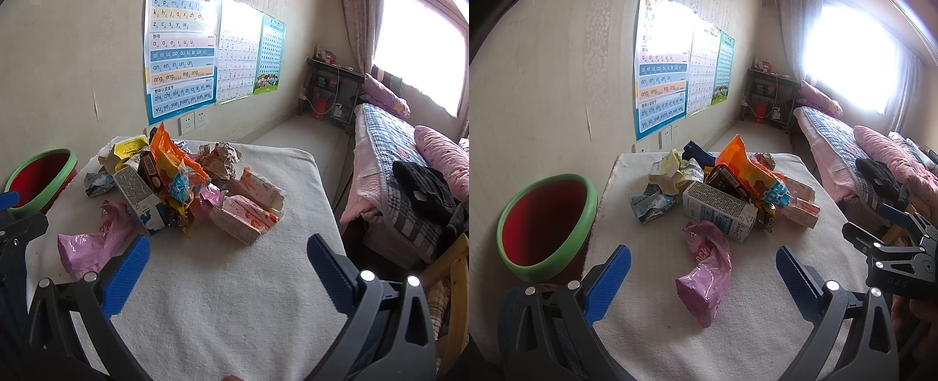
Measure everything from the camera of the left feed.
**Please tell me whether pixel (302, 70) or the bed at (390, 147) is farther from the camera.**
pixel (302, 70)

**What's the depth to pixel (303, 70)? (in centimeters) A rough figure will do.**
174

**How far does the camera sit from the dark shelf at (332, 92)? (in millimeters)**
1889

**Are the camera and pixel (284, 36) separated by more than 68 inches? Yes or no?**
No.

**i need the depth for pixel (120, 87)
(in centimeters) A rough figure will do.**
48

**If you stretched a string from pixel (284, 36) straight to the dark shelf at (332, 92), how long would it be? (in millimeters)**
1125

